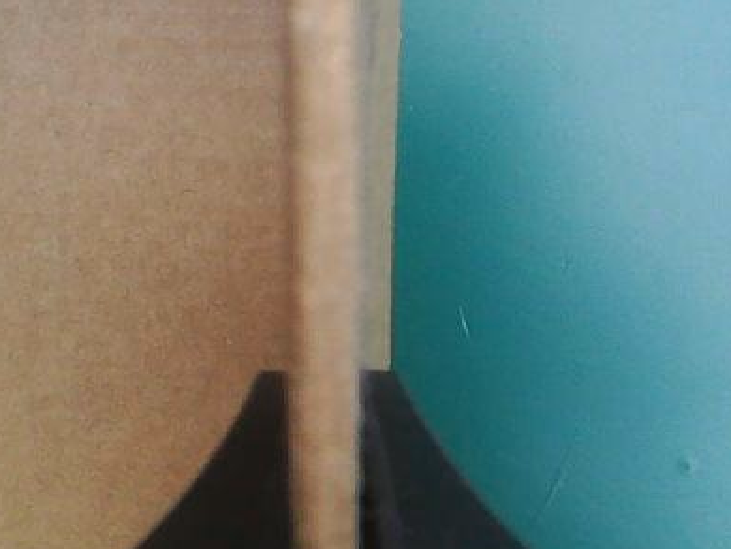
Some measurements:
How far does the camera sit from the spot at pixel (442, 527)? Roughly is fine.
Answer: 0.09 meters
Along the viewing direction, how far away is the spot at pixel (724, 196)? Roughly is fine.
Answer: 0.28 meters
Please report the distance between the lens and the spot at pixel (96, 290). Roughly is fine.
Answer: 0.17 meters
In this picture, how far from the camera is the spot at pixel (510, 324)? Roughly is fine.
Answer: 0.30 meters
